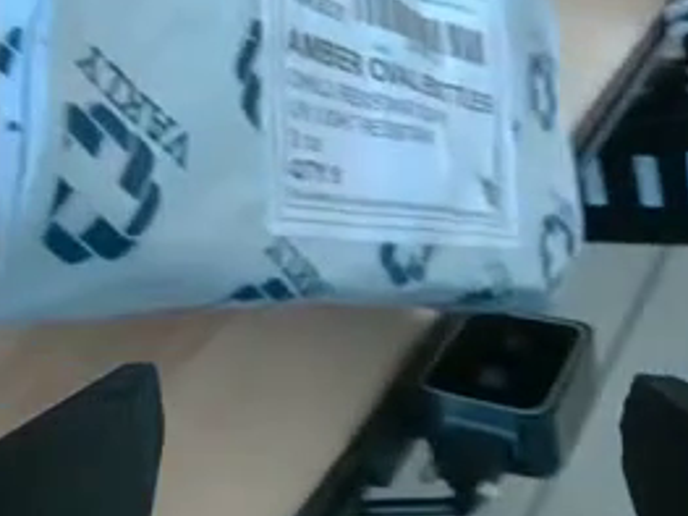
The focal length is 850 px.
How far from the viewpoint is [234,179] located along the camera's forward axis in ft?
0.484

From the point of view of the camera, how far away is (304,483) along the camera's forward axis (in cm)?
25.2

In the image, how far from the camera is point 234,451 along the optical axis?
0.226m

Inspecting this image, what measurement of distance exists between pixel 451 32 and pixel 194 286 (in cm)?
10.3

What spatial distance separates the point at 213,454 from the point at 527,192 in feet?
0.370

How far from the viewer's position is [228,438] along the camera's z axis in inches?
8.83

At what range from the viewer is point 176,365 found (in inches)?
8.18

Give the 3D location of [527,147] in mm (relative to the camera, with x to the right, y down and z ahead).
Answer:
(52, -31, 244)

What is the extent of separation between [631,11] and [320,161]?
0.337m

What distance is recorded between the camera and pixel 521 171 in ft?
0.787

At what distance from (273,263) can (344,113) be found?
3.7 centimetres

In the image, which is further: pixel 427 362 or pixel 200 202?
pixel 427 362

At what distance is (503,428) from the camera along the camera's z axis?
25.8 centimetres

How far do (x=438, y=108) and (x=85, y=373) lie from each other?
10.2 centimetres

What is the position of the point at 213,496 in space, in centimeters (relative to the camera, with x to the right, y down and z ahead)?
(-3.4, 6.2, 22.1)

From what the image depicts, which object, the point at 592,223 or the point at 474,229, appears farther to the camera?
the point at 592,223

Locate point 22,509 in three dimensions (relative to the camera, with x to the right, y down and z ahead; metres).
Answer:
(-0.026, 0.020, 0.067)

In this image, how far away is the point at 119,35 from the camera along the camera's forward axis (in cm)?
12.7

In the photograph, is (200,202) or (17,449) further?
(200,202)

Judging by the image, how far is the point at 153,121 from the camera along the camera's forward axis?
0.133m

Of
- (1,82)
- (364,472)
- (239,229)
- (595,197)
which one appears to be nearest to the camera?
(1,82)

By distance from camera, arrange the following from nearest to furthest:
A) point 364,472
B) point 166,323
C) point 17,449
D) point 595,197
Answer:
point 17,449 → point 166,323 → point 364,472 → point 595,197
